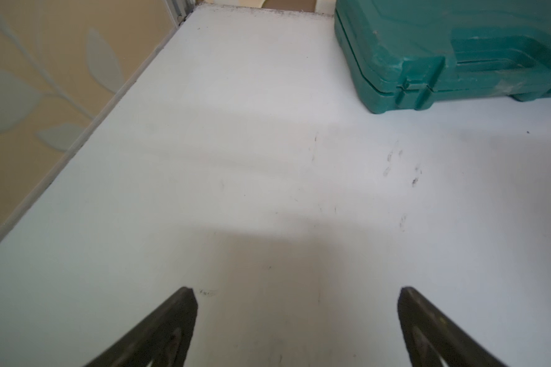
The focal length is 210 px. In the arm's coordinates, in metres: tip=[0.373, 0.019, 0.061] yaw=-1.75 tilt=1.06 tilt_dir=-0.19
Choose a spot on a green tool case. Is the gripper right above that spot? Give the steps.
Green tool case: at (452, 52)
Where the gripper would land: (294, 307)
Error right in the picture ≈ 0.130 m
Error up in the picture ≈ 0.172 m
Picture right, in the arm's axes = (cos(yaw), sin(yaw)) = (cos(-1.75), sin(-1.75)) = (-0.178, -0.984)
Picture up, in the arm's axes = (-sin(yaw), cos(yaw)) = (0.984, -0.178)
Move = error right · picture right + error up · picture up = 0.130 · (-0.178, -0.984) + 0.172 · (0.984, -0.178) = (0.146, -0.159) m
Goal = tip + move = (0.373, 0.019) + (0.146, -0.159) = (0.519, -0.140) m
Distance to move = √(0.146² + (-0.159)²) = 0.216 m
Lined up (within 0.02 m)? 0.216 ≥ 0.02, so no
